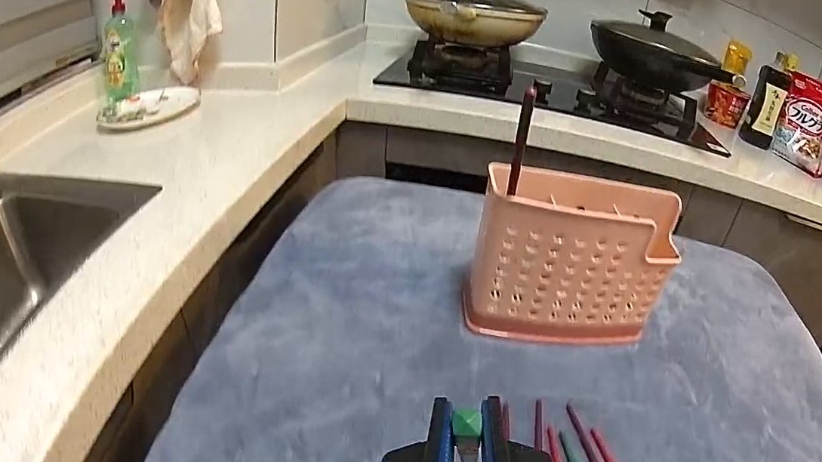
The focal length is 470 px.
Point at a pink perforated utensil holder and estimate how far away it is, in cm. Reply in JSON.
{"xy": [576, 257], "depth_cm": 38.0}
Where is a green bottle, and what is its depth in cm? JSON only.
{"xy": [118, 32], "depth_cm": 61.6}
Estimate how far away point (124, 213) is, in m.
0.408
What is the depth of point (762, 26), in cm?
103.7
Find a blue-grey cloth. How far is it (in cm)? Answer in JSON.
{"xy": [722, 417], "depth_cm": 39.2}
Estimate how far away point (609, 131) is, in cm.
80.5
